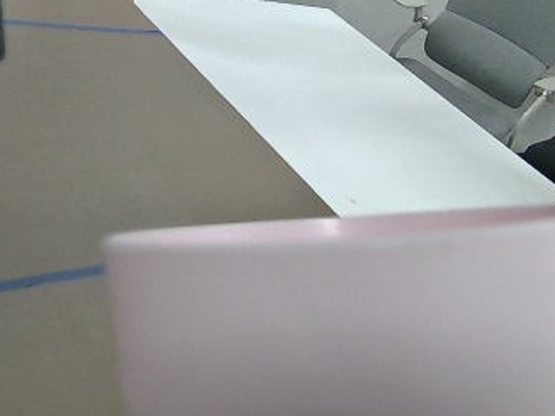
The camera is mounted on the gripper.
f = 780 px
Estimate the real-world distance between the spot at x=370, y=265 and the spot at x=31, y=204. Answer in m. Approximately 0.523 metres.
Between the spot at x=31, y=196 and the spot at x=476, y=55, which is at greater depth? The spot at x=476, y=55 is further away.
Taking depth into account, what's the distance between the spot at x=31, y=196 and the spot at x=445, y=44 (m)? ~2.201 metres
